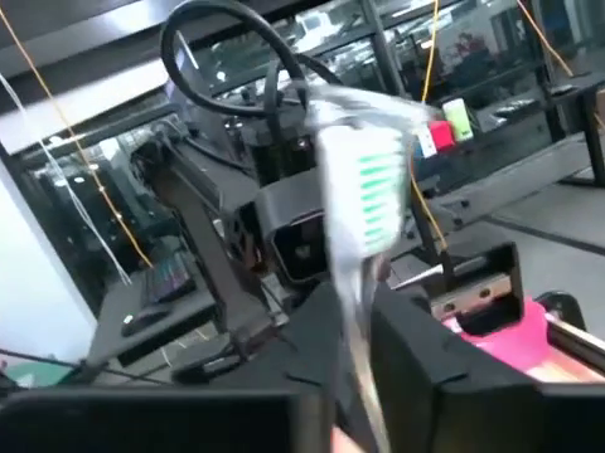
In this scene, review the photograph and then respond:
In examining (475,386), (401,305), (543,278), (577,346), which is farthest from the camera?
(543,278)

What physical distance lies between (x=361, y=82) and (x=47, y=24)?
2.649 metres

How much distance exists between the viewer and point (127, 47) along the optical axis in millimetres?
3428

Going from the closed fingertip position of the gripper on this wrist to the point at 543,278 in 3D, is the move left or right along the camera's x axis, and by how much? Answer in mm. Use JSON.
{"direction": "right", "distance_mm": 1323}

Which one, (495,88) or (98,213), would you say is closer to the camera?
(98,213)

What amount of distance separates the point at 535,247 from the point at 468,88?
2049mm

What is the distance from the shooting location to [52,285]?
337.7 cm

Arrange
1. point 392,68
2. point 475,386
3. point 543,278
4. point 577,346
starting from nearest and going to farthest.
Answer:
point 475,386 → point 577,346 → point 543,278 → point 392,68

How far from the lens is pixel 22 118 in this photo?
130.11 inches

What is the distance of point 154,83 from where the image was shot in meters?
3.515

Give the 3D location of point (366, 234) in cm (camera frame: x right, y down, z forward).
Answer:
(1.5, 0.2, 9.6)

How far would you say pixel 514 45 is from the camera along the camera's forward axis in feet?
12.935

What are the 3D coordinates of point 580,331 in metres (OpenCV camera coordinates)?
(0.345, 0.131, 0.490)

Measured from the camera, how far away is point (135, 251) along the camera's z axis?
3.622m

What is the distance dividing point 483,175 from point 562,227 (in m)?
1.471

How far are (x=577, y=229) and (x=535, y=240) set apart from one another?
0.257 meters

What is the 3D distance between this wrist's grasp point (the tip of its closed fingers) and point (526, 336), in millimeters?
463

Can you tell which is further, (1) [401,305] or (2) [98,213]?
(2) [98,213]

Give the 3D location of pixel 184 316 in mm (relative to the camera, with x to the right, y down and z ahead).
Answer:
(-279, 214, 976)

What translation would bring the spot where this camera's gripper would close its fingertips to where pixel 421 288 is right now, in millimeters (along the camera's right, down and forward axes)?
(50, 15, 109)

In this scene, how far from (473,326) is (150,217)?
12.066ft

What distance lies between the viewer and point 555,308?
1.752 feet

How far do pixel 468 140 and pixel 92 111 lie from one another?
295.6 cm

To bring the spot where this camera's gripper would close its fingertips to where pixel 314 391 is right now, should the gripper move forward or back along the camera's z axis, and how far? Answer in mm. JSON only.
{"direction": "back", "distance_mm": 55}

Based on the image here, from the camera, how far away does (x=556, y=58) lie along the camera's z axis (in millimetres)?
3909

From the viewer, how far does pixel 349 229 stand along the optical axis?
96 millimetres

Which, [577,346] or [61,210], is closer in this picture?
[577,346]
